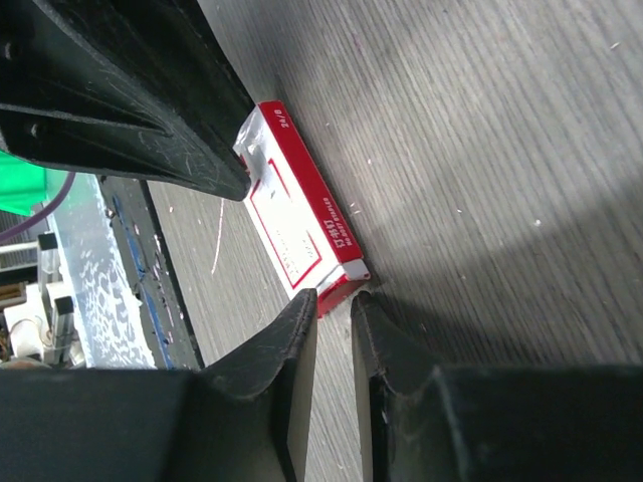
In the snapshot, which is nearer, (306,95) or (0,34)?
(0,34)

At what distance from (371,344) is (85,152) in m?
0.124

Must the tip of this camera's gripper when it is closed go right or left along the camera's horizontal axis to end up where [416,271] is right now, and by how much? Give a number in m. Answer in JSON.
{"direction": "right", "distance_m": 0.024}

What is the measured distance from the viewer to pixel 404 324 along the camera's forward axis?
0.136 metres

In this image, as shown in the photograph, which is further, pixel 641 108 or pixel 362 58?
pixel 362 58

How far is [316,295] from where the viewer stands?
147 mm

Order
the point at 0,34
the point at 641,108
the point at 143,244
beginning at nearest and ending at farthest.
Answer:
the point at 641,108 < the point at 0,34 < the point at 143,244

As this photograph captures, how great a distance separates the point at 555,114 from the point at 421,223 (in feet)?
0.149

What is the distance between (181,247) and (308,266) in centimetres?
16.2

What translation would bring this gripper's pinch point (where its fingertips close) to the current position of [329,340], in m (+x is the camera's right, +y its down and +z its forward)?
(-0.001, 0.020, 0.022)

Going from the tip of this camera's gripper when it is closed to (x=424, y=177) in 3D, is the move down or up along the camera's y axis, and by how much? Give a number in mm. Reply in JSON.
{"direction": "up", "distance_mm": 38}

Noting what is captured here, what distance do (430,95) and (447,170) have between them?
0.066ft

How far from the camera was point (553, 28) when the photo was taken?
87 millimetres

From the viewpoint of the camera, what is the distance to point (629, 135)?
0.079 m

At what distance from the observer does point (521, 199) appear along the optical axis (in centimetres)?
9.9

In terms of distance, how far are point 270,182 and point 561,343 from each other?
0.353 ft

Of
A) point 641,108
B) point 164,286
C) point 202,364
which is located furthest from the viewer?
point 164,286

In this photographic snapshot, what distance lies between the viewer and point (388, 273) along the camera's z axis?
0.138 meters

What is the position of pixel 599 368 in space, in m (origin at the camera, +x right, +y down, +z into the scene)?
(0.022, 0.010, 0.033)

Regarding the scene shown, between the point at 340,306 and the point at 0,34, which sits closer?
the point at 0,34

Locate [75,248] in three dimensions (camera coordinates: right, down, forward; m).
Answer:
(-0.339, 0.011, 0.613)

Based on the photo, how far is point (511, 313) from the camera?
4.16 inches

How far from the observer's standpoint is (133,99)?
0.456ft

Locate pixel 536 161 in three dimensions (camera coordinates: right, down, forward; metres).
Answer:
(0.048, -0.018, 0.095)

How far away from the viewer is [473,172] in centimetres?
10.7

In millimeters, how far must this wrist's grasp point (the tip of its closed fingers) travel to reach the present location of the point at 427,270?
38

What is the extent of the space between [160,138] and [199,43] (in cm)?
3.4
